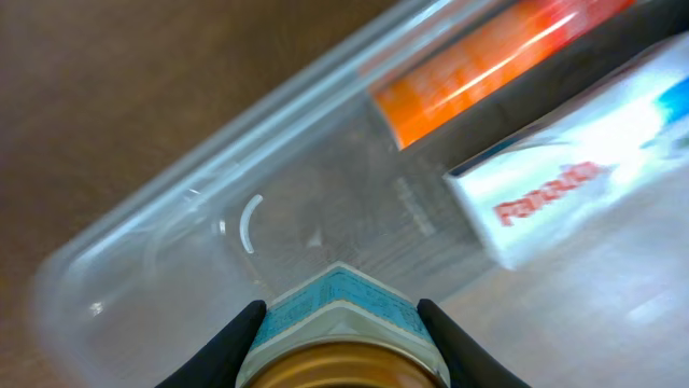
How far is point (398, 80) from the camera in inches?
5.81

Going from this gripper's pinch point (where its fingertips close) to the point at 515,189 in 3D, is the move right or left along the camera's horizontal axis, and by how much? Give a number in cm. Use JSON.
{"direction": "right", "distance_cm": 7.2}

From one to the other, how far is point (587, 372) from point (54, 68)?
323mm

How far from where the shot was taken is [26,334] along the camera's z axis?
184 mm

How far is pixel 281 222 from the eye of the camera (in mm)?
179

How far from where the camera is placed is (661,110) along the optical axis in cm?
14.4

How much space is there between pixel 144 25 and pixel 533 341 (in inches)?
10.20

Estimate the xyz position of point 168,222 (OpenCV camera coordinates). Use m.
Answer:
(-0.090, 0.014, 0.178)

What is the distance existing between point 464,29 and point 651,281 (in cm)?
17.1

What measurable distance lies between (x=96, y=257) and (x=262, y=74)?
127 mm

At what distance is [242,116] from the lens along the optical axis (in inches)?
6.74

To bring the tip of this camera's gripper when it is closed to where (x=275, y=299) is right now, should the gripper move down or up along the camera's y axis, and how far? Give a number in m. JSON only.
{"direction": "down", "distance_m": 0.021}

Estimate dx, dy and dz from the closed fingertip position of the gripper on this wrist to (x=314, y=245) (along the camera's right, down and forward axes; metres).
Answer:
(-0.015, -0.008, 0.087)

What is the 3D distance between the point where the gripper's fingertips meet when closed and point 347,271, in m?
0.09

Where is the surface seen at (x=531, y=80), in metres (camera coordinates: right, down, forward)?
(0.092, -0.057, 0.172)

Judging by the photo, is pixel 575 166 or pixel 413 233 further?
pixel 413 233

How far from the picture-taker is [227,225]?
179 mm

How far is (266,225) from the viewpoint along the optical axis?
179 mm

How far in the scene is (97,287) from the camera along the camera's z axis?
0.18 meters

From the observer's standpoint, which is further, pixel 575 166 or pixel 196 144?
pixel 196 144

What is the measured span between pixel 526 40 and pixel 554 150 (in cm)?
4.6

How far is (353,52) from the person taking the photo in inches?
6.61

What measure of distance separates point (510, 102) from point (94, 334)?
24.9cm

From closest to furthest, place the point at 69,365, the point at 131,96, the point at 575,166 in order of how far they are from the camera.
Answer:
the point at 575,166
the point at 131,96
the point at 69,365

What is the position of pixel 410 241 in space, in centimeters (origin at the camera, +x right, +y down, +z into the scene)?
(3.4, 2.4, 18.3)

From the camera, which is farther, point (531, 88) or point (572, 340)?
point (572, 340)

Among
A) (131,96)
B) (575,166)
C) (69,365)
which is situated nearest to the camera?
(575,166)
